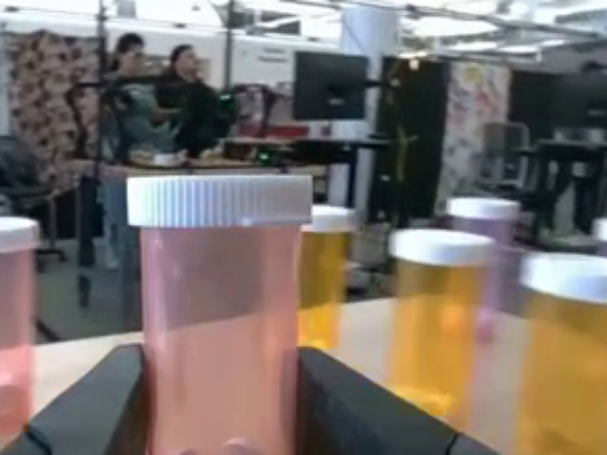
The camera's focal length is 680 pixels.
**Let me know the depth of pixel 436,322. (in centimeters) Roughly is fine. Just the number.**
21

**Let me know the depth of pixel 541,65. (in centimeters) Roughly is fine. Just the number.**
504

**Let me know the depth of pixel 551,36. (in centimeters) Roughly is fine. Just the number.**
502

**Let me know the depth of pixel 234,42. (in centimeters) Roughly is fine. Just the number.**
450

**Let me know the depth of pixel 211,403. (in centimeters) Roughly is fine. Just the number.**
9

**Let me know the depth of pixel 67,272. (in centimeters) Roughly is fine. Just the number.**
370

